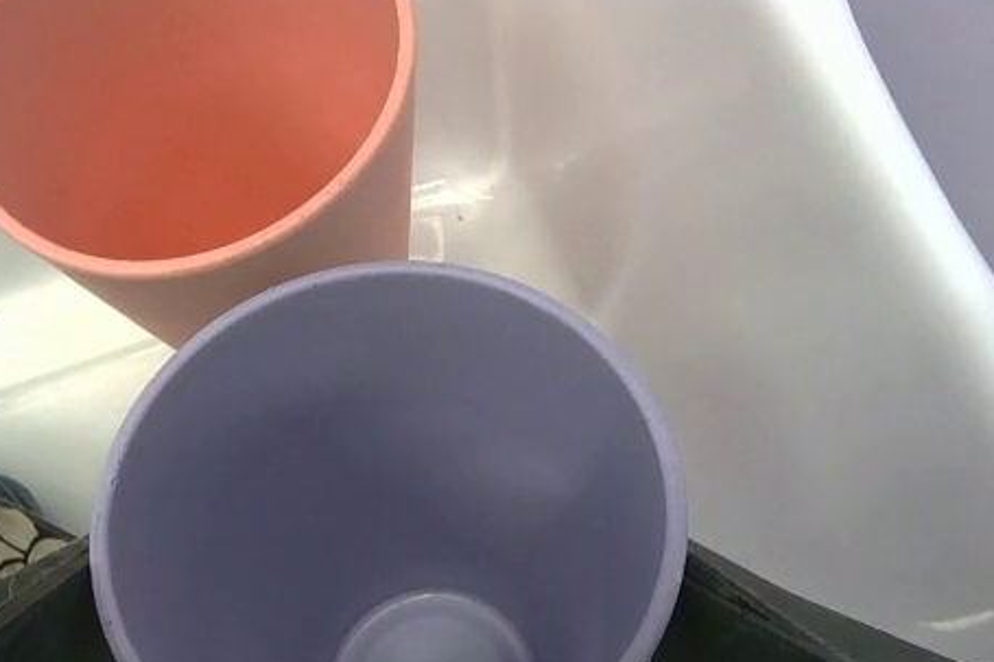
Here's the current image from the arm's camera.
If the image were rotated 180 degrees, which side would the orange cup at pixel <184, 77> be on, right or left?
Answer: right
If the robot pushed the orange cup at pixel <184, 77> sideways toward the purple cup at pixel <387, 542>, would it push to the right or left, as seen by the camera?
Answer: right
